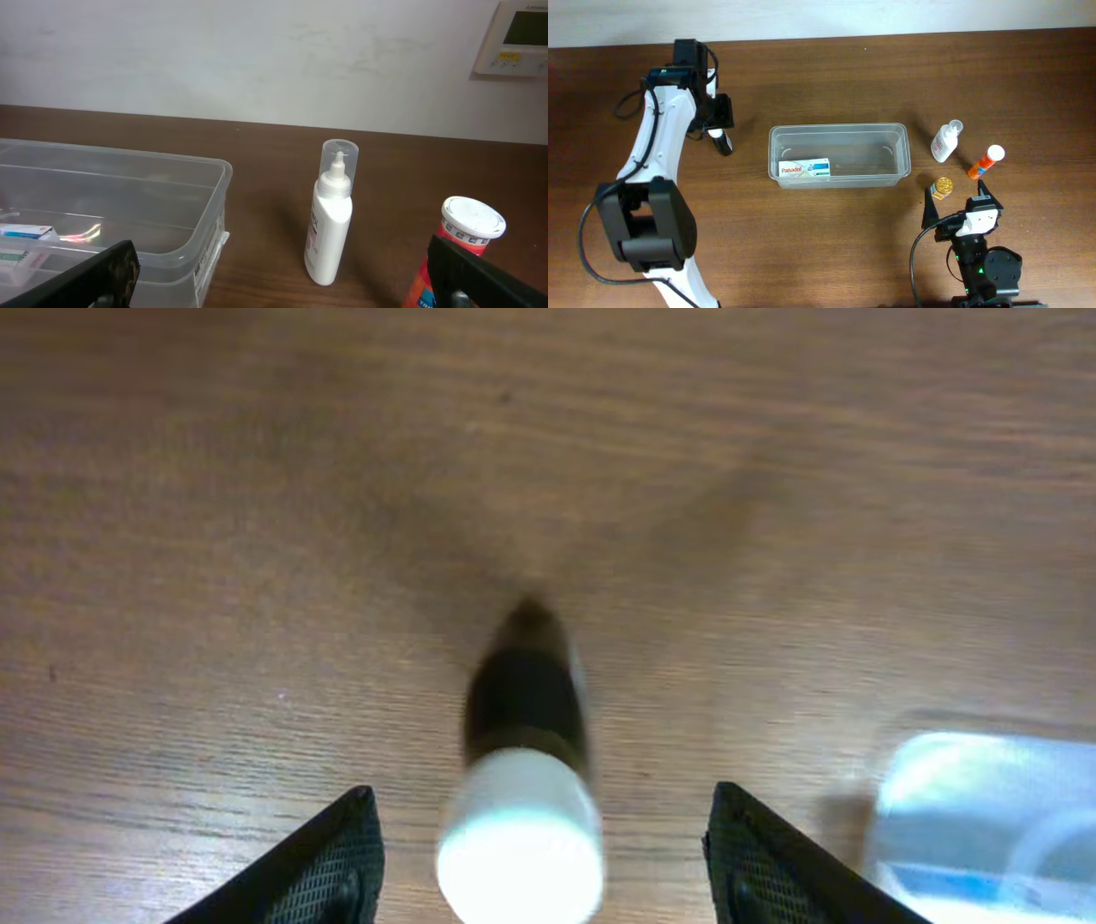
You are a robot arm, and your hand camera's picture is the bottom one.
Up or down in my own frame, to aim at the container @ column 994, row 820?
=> Down
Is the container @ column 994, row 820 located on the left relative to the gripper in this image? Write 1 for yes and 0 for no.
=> 0
